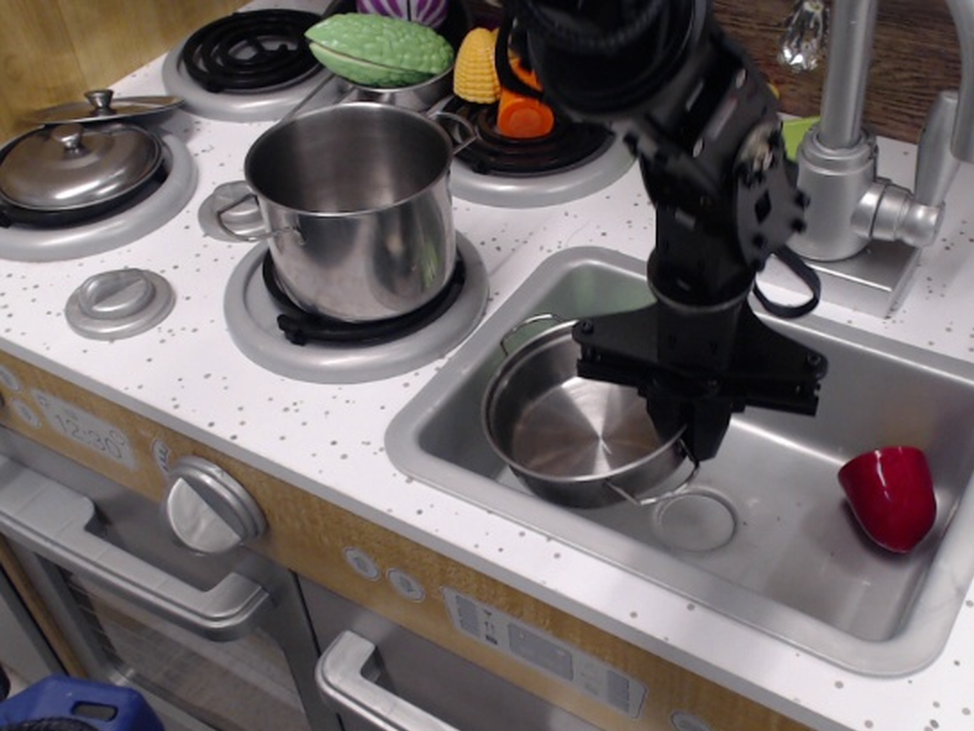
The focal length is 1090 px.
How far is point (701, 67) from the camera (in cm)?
30.2
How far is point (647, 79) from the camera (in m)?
0.27
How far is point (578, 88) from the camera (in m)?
0.27
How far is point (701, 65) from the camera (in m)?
0.30
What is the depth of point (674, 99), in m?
0.30
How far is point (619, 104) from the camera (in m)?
0.28
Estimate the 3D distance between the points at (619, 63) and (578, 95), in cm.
1.9
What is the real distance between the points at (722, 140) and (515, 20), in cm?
8.5
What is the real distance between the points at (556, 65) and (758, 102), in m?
0.08
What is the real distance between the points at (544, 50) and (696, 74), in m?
0.05
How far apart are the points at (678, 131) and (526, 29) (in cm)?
6.6
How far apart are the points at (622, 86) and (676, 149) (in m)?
0.04
